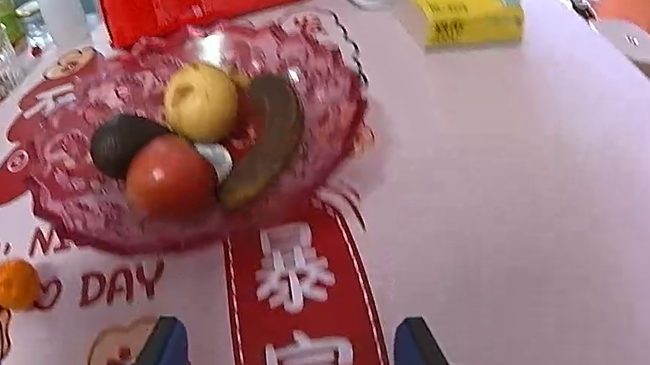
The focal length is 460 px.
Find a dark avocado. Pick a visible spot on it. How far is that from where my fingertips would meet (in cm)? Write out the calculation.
Where the fingertips would meet: pixel (293, 333), depth ≈ 12.9 cm
Dark avocado: pixel (118, 141), depth ≈ 34.5 cm
Ahead = object depth − fingertip depth = 34.5 − 12.9 = 21.6 cm
Right of the fingertips ≈ -13.7 cm
Down from the fingertips ≈ -8.8 cm
Total distance = √(ahead² + right² + down²) = √(21.6² + (-13.7)² + (-8.8)²) = 27.0 cm
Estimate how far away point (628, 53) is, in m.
1.034
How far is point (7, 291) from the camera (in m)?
0.297
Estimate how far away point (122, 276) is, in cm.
33.4
